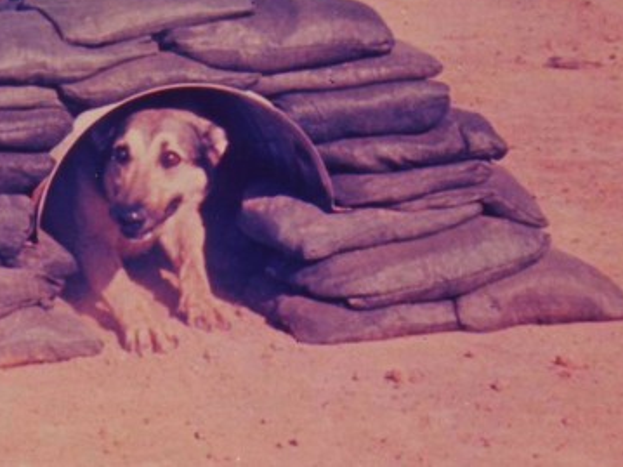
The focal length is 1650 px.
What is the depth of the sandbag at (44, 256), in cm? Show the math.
Opposite edges: (25, 243), (71, 279)
Real span ~ 21.5 cm
Apparent span = sqrt((71 - 25)**2 + (279 - 243)**2) = 58 px
Depth = focal length * real span / apparent span = 1650 * 21.5 / 58 = 611.6 cm
